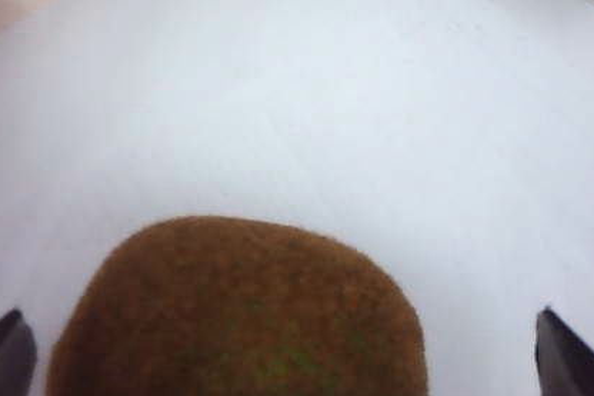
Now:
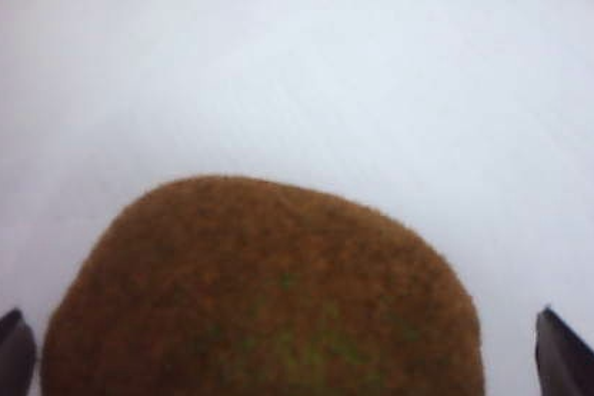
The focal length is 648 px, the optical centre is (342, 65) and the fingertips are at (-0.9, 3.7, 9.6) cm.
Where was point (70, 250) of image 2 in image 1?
[69, 285]
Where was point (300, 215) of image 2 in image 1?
[265, 247]
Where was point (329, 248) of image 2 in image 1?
[290, 274]
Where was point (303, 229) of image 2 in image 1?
[268, 260]
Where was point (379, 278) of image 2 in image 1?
[332, 298]
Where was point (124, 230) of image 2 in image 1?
[114, 269]
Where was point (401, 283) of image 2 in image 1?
[352, 301]
